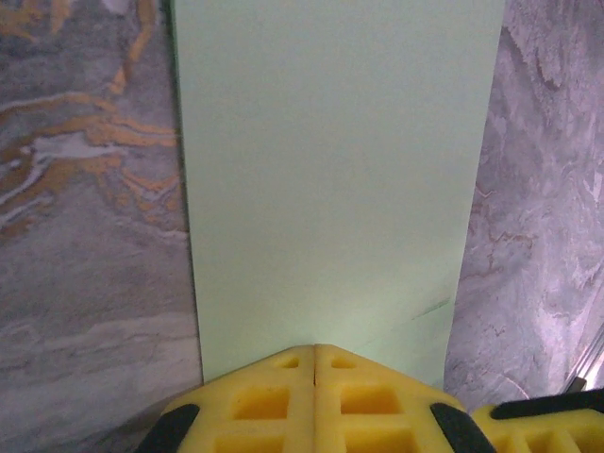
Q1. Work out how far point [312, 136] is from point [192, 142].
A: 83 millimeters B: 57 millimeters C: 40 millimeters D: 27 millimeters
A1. D: 27 millimeters

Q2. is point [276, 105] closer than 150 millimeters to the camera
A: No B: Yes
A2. B: Yes

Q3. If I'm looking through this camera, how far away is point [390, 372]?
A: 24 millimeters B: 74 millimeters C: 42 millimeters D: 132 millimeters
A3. B: 74 millimeters

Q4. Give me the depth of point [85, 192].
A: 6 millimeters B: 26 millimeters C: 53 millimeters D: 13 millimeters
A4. C: 53 millimeters

